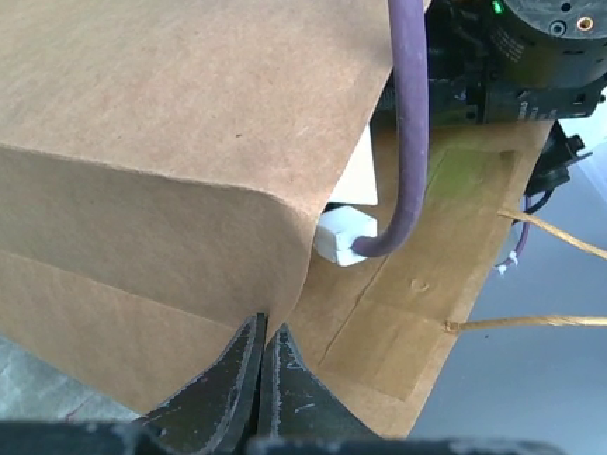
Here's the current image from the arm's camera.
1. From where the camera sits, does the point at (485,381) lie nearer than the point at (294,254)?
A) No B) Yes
A)
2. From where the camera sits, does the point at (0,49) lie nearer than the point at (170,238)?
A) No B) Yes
A)
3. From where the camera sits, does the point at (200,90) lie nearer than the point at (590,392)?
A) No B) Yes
B)
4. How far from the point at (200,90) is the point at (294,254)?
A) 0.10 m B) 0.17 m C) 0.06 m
C)
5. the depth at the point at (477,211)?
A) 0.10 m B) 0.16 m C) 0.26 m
C)
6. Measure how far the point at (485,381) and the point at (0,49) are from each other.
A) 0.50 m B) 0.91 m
A)
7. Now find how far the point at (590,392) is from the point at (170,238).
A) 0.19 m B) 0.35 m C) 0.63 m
C)
